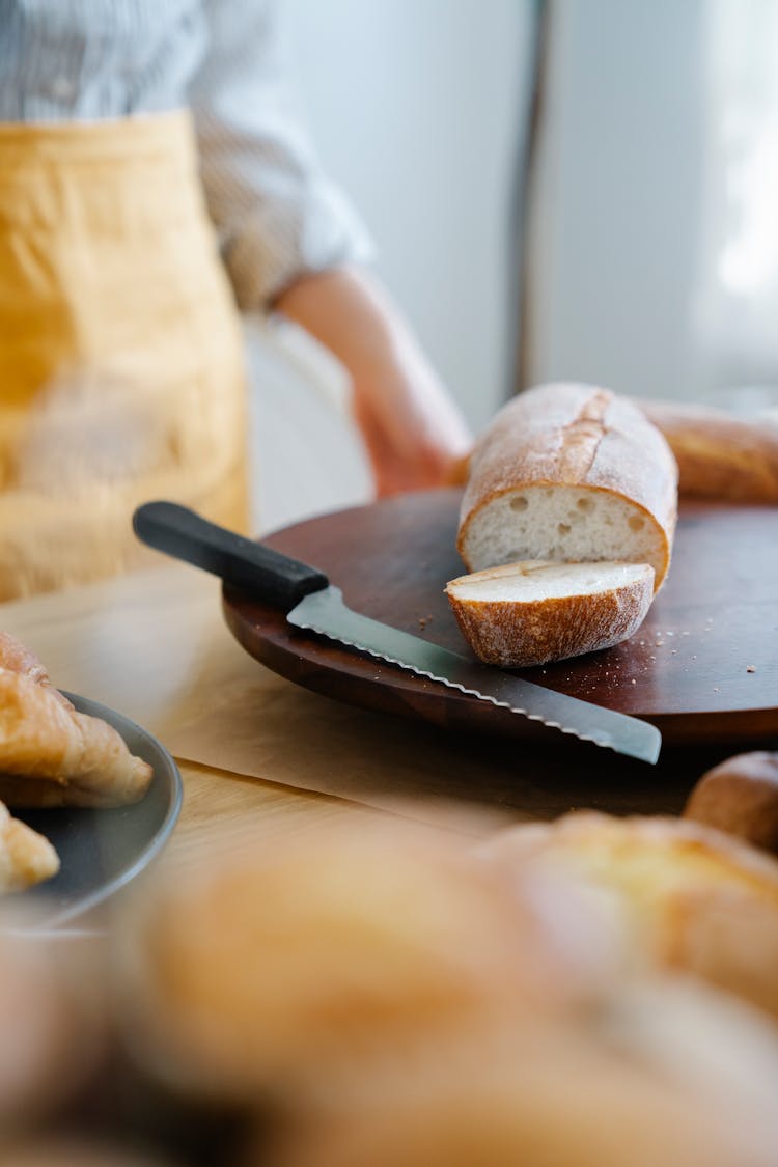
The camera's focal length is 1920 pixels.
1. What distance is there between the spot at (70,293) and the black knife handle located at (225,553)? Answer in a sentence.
They're about 508 mm apart.
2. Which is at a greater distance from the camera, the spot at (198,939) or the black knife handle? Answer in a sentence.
That would be the black knife handle.
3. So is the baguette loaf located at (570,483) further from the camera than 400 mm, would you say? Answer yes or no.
Yes.
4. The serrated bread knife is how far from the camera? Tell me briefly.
Approximately 934 mm.
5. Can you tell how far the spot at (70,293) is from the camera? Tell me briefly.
Roughly 1458 mm.
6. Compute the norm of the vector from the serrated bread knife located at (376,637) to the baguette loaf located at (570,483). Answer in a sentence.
I get 143 mm.
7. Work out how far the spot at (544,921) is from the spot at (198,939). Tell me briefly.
Looks like 92 mm.
